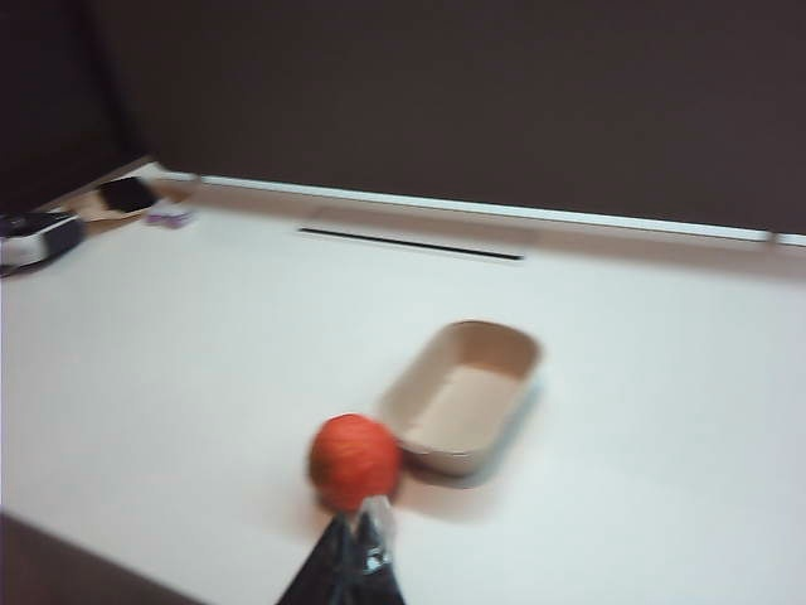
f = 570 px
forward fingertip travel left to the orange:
0.25 m.
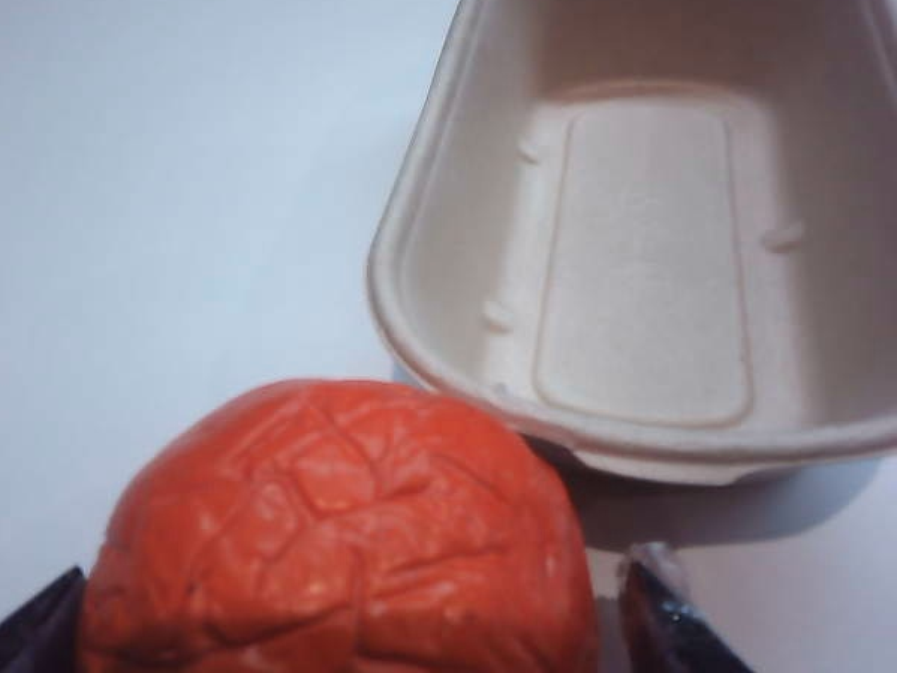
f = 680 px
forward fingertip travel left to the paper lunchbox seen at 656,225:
0.12 m.
